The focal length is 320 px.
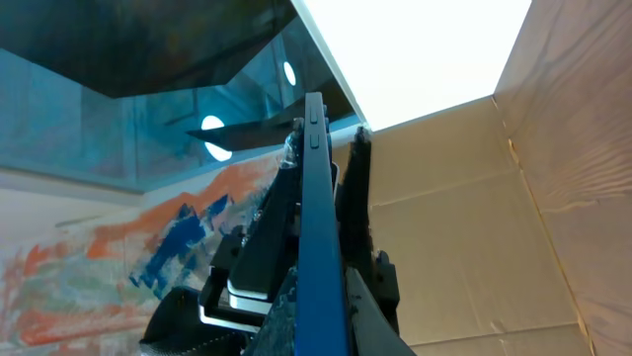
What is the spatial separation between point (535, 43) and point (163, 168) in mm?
1074

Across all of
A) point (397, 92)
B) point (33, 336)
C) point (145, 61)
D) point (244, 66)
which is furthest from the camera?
point (33, 336)

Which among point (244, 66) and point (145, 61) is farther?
point (244, 66)

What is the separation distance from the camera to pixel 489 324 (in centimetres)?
81.2

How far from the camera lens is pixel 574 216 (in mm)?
627

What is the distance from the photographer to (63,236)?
1098 mm

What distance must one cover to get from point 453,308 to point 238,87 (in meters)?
0.793

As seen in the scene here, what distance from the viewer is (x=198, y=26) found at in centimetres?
58.5

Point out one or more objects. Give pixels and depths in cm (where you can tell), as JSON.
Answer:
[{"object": "brown cardboard panel", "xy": [474, 227], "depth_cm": 86.3}, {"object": "phone", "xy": [316, 227]}]

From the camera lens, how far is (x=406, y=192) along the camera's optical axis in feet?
3.082

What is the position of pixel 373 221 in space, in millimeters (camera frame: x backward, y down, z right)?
(-957, 133, 181)

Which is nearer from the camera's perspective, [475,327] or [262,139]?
[475,327]

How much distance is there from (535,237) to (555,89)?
0.421 metres

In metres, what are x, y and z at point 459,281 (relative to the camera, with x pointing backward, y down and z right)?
(-0.854, 0.280, 0.393)

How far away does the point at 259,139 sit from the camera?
1.033 m

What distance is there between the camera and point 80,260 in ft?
3.452

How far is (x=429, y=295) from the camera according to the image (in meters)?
0.872

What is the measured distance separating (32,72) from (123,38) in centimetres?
20.6
